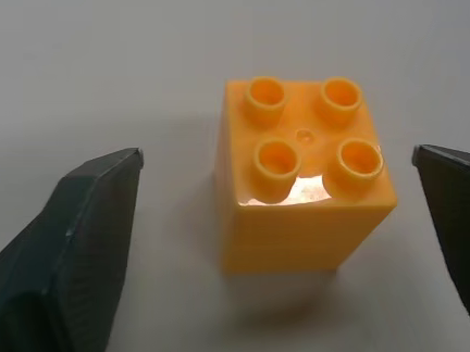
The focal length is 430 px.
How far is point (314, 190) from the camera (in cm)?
8.3
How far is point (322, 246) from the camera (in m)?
0.094
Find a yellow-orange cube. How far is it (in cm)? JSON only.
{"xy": [305, 188], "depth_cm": 8.4}
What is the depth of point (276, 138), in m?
0.083
